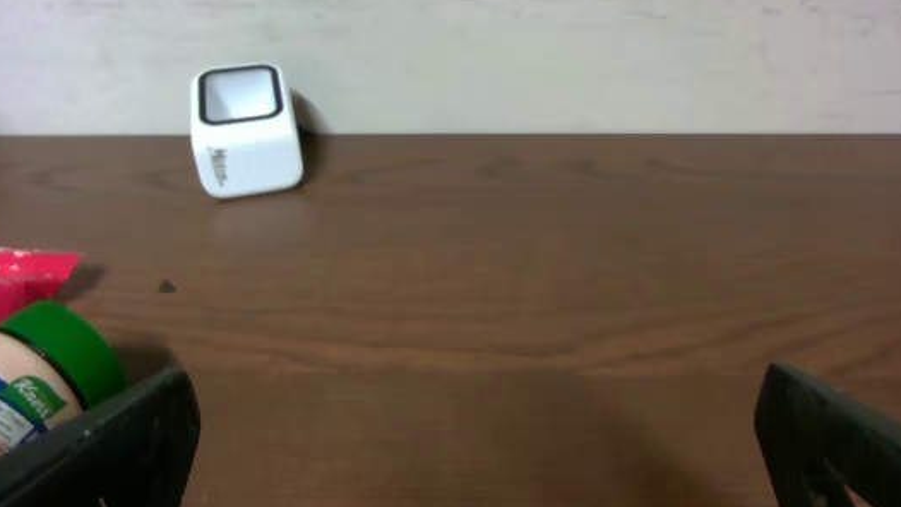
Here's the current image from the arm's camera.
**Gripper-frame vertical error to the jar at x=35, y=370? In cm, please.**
down: 9.2 centimeters

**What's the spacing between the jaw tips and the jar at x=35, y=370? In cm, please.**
about 24.4 centimeters

